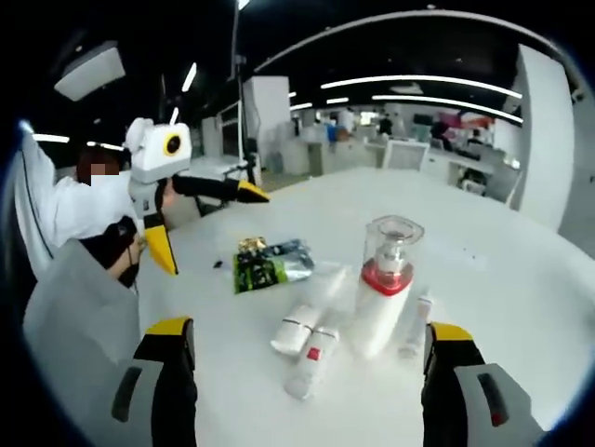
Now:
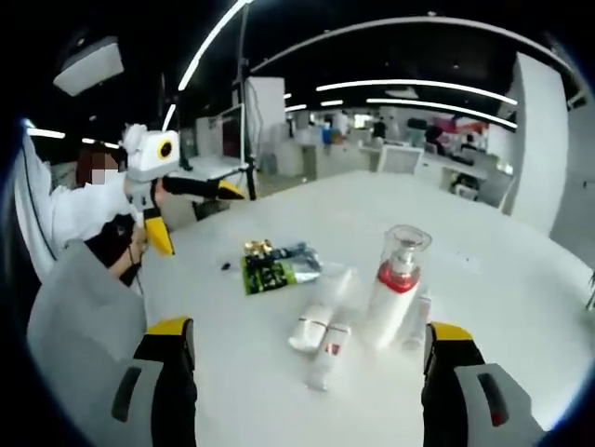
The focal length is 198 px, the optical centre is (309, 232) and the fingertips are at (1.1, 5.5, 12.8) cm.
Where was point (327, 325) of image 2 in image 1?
[312, 328]
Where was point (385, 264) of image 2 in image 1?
[369, 262]
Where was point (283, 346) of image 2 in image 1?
[267, 349]
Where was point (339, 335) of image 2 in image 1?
[324, 339]
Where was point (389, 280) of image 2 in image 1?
[375, 281]
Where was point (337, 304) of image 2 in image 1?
[326, 305]
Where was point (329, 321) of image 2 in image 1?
[315, 324]
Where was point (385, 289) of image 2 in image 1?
[371, 290]
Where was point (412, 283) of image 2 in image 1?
[403, 284]
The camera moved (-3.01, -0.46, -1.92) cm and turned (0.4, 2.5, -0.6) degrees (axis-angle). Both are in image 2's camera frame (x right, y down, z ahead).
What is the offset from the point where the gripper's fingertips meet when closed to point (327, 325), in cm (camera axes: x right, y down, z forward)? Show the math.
Match in image 1: (312, 328)
Lens distortion: small
With the camera's turn undone = (312, 328) rotated by (-0.4, -2.5, 0.6) degrees = (302, 330)
Parallax in x = 302 − 327 = -25 px
Pixels from centre = 302 − 309 = -7 px
Depth = (focal length × move right − pixels from centre × move ahead) ÷ parallax = (198 × (-3.01) − (-7) × (-1.92)) ÷ (-25) = (-595.98 − 13.44) ÷ (-25) = -609.42 ÷ (-25) = 24.4 cm
Right of the camera ≈ 2.4 cm
Down from the camera ≈ 12.5 cm
From the fingertips = (right, down, depth) − fingertips = (2.4, 12.5, 24.4) − (1.1, 5.5, 12.8) = (1.3, 7.0, 11.6) cm
Is that point where the fingertips would close? no
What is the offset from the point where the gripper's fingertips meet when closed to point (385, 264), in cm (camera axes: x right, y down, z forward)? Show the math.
Match in image 1: (369, 262)
Lens distortion: small
With the camera's turn undone = (369, 262) rotated by (-0.4, -2.5, 0.6) degrees = (359, 264)
Parallax in x = 359 − 385 = -26 px
Pixels from centre = 359 − 309 = 50 px
Depth = (focal length × move right − pixels from centre × move ahead) ÷ parallax = (198 × (-3.01) − 50 × (-1.92)) ÷ (-26) = (-595.98 − (-96)) ÷ (-26) = -499.98 ÷ (-26) = 19.2 cm
Right of the camera ≈ 7.8 cm
Down from the camera ≈ 3.2 cm
From the fingertips = (right, down, depth) − fingertips = (7.8, 3.2, 19.2) − (1.1, 5.5, 12.8) = (6.7, -2.3, 6.4) cm
Is that point where the fingertips would close? no
